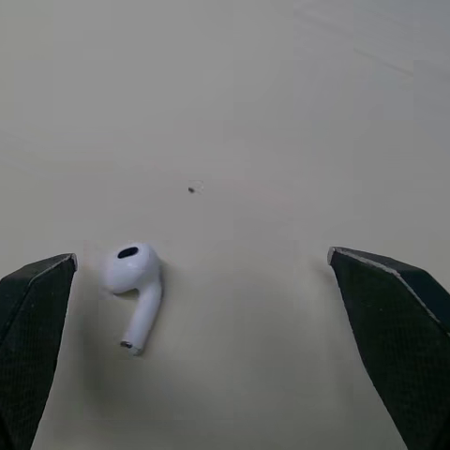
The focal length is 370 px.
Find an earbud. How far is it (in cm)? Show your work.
Pixel: (132, 267)
Opposite edges: (129, 244), (138, 354)
Apparent span = sqrt((138 - 129)^2 + (354 - 244)^2) = 110 px
True span: about 3.4 cm
Distance from the camera = focal length * true span / apparent span = 370 * 3.4 / 110 = 11.4 cm
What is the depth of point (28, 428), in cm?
6.8
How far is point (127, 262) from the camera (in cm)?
11.2
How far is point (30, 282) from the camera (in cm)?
7.3
